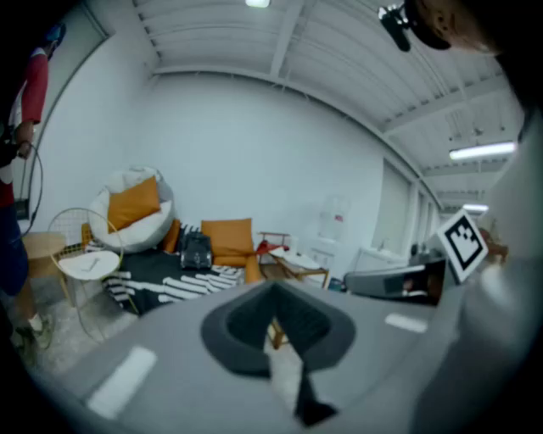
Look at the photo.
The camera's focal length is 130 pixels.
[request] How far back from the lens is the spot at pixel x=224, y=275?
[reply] ~95.7 cm
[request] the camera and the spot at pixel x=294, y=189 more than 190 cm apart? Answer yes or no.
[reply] No
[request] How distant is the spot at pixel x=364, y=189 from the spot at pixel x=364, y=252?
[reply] ~94.2 cm
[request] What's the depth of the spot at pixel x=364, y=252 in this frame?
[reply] ~163.7 cm
